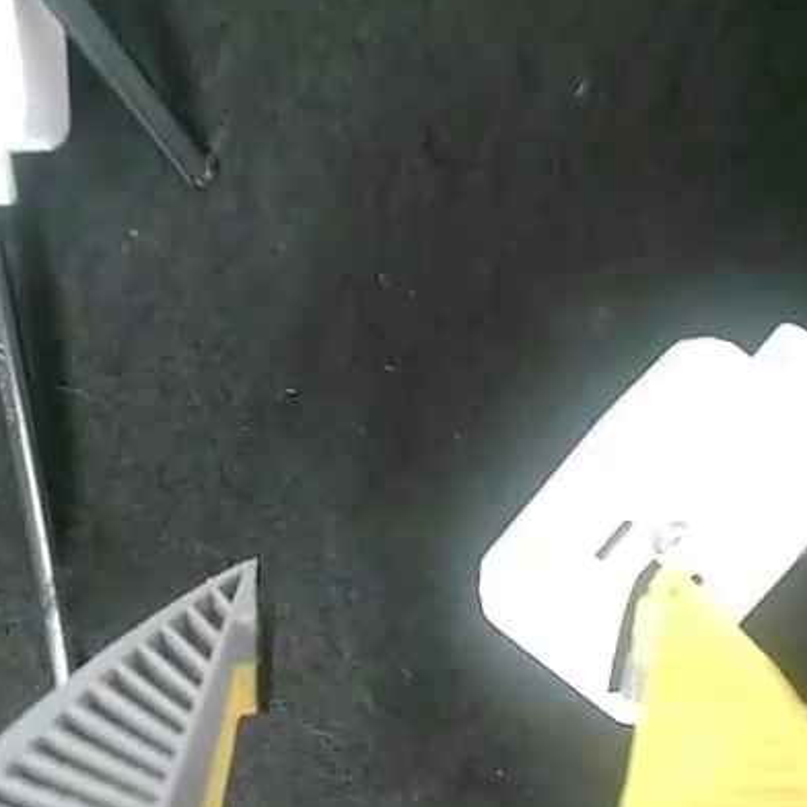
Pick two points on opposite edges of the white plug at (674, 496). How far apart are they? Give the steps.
Physical span ≈ 3.2 cm
Endpoints: (593, 427), (775, 583)
Span in the image = √((775 - 593)² + (583 - 427)²) = 240 px
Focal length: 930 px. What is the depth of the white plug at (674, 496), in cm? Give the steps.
Distance from the camera = focal length × physical span / span in the image = 930 × 3.2 / 240 = 12.4 cm
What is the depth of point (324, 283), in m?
0.14
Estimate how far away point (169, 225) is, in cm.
14.1
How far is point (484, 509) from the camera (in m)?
0.14
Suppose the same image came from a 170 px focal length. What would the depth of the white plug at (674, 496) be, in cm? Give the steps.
Distance from the camera = focal length × physical span / span in the image = 170 × 3.2 / 240 = 2.3 cm
